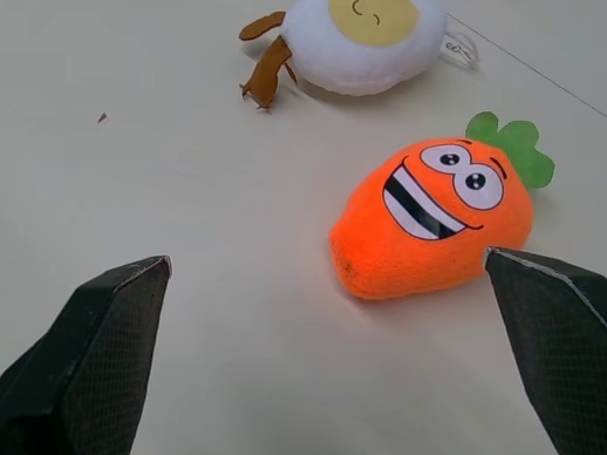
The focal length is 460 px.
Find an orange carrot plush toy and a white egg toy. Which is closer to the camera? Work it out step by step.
Orange carrot plush toy: pixel (414, 231), depth: about 18.4 cm
White egg toy: pixel (356, 38), depth: about 23.0 cm
Depths: 18.4 < 23.0
Answer: orange carrot plush toy
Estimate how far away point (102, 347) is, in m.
0.067
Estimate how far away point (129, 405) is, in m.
0.077
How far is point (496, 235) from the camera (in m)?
0.187
